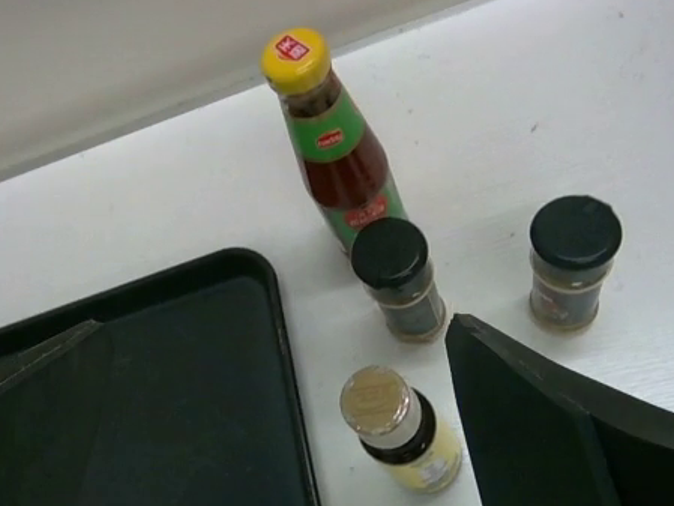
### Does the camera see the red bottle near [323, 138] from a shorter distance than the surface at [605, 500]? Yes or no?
no

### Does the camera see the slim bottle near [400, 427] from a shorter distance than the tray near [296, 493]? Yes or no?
yes

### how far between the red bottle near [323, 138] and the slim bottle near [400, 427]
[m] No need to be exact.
about 0.15m

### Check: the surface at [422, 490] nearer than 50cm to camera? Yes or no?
yes

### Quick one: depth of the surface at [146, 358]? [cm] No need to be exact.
about 44cm

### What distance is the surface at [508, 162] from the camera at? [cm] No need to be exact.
about 44cm

